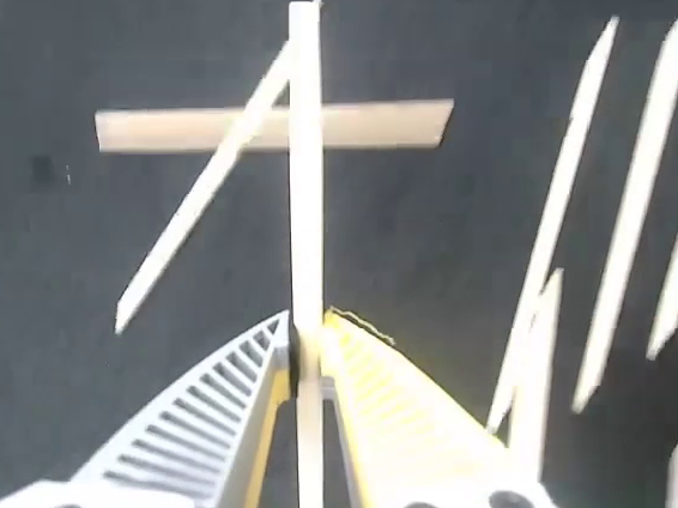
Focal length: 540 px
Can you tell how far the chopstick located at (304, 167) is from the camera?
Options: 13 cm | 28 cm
13 cm
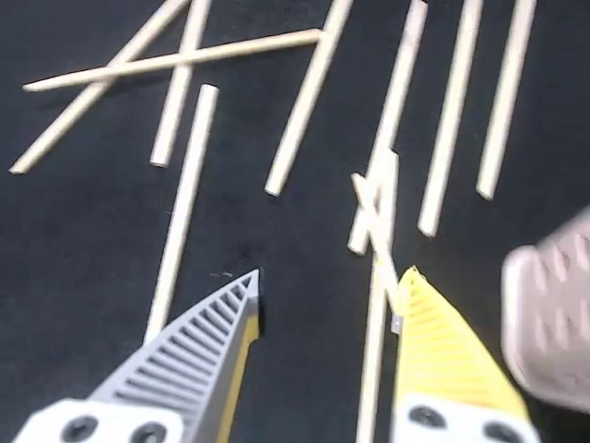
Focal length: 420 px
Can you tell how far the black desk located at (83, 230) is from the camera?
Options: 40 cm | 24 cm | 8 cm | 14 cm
24 cm
